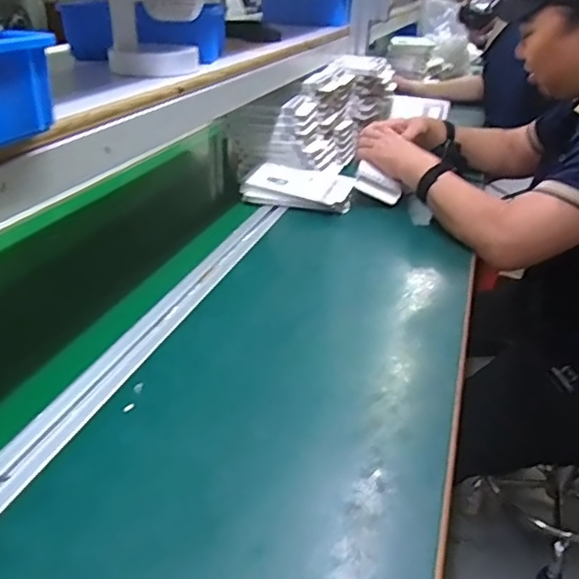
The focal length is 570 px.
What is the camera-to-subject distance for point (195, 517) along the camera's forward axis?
0.405m

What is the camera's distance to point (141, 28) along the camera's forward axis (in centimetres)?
66.5

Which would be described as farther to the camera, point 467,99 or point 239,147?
point 467,99

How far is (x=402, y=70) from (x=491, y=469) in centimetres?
134.5

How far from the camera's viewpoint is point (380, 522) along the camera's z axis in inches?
16.15

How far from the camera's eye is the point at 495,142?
1.142 metres

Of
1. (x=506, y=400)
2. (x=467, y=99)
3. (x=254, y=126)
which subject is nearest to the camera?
(x=254, y=126)

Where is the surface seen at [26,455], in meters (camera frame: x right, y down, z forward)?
(-0.209, 0.132, 0.456)

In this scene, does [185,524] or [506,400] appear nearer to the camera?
[185,524]

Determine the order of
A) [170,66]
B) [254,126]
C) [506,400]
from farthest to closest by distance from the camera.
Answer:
[506,400], [254,126], [170,66]

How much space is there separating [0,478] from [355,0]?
46.87 inches

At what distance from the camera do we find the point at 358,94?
1179mm

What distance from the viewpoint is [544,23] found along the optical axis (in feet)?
2.862

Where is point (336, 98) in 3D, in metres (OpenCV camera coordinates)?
(0.091, -0.369, 1.110)

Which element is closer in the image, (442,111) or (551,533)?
(551,533)

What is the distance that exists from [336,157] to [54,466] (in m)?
0.847

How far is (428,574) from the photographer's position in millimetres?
377

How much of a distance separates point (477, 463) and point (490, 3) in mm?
951

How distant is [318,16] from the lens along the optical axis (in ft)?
4.134

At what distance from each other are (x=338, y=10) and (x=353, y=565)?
1.182 metres

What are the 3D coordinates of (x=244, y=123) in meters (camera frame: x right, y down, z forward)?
(-0.080, -0.296, 1.022)

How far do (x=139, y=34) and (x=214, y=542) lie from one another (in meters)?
0.559

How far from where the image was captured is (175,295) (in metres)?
0.690
